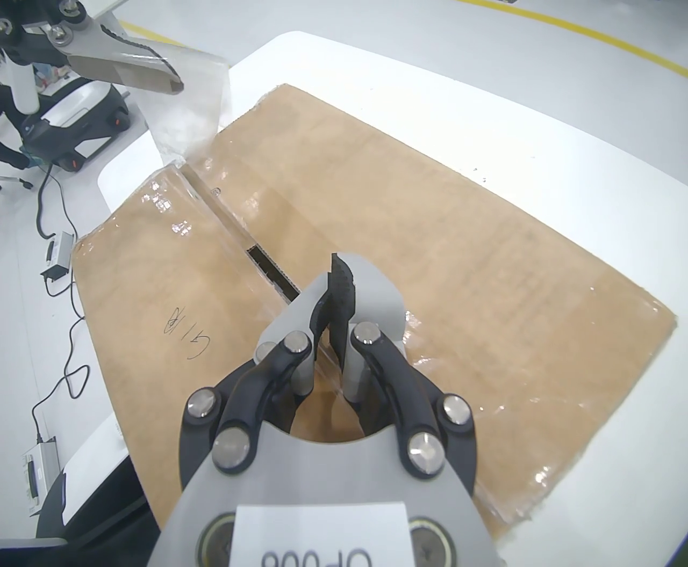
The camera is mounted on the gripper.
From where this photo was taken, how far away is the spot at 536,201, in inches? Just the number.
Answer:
11.9
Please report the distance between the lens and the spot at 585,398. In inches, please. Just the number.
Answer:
3.8
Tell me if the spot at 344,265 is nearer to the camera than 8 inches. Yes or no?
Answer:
yes
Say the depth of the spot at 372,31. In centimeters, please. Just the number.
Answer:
161.1
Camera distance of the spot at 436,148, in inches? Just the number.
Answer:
14.4
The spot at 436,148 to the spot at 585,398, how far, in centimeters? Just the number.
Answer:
36.3
